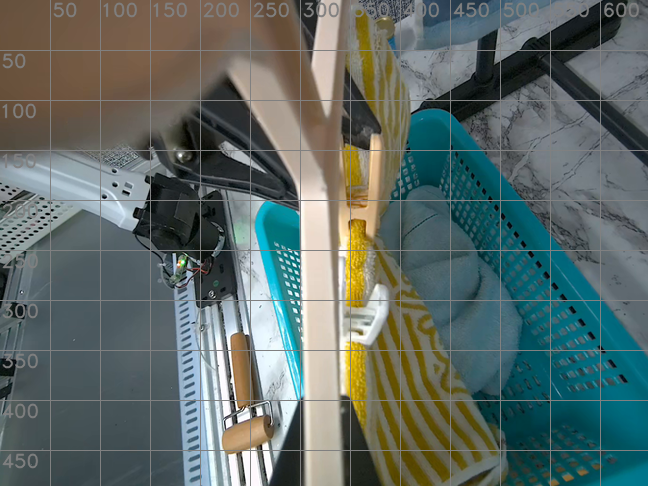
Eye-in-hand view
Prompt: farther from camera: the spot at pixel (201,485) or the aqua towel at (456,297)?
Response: the spot at pixel (201,485)

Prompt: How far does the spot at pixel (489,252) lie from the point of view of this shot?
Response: approx. 35.2 cm

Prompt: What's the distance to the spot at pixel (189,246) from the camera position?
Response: approx. 48.6 cm

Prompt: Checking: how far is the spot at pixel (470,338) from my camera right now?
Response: approx. 32.0 cm

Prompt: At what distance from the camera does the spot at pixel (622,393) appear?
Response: approx. 23.6 cm

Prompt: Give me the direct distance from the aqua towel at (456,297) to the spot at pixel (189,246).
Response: approx. 38.5 cm

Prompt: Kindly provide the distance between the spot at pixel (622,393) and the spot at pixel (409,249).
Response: approx. 21.0 cm

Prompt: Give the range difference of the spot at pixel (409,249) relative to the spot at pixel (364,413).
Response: approx. 24.2 cm

